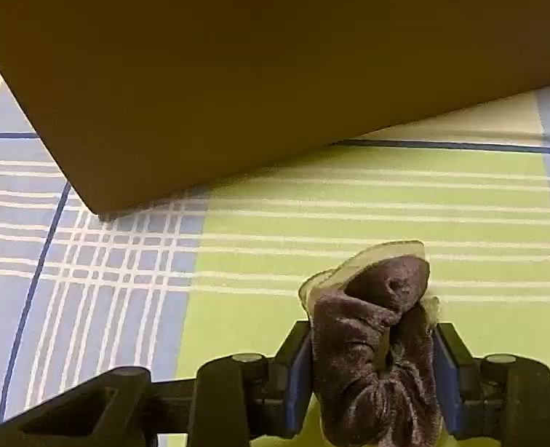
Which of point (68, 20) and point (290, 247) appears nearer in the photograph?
point (68, 20)

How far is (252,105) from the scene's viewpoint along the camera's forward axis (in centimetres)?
19.7

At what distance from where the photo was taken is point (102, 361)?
0.20 meters

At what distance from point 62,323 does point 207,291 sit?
0.206ft

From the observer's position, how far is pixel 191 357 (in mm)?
194

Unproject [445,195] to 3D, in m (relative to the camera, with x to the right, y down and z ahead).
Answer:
(0.070, -0.012, 0.217)

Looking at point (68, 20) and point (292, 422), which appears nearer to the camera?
point (292, 422)

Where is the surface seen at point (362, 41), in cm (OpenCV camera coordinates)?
(3.0, -6.5, 18.4)

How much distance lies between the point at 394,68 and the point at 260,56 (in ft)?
0.18

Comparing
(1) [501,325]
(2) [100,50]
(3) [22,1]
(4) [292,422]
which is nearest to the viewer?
(4) [292,422]

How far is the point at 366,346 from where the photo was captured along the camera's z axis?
5.44 inches

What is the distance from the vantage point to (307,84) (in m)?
0.20

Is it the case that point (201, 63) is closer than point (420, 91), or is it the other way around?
point (201, 63)

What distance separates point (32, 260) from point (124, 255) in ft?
0.15

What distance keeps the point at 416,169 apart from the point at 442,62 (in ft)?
0.15

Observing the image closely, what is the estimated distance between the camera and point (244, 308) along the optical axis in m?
0.20

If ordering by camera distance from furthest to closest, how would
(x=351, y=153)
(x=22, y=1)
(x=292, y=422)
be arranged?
(x=351, y=153), (x=22, y=1), (x=292, y=422)

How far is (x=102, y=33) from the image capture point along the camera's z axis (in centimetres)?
15.2

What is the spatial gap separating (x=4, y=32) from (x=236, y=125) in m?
0.10

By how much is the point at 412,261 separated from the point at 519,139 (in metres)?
0.12

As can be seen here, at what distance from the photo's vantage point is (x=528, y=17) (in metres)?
0.19

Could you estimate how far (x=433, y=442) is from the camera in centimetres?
13.0

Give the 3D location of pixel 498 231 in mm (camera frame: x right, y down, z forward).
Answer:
(89, 4, 205)
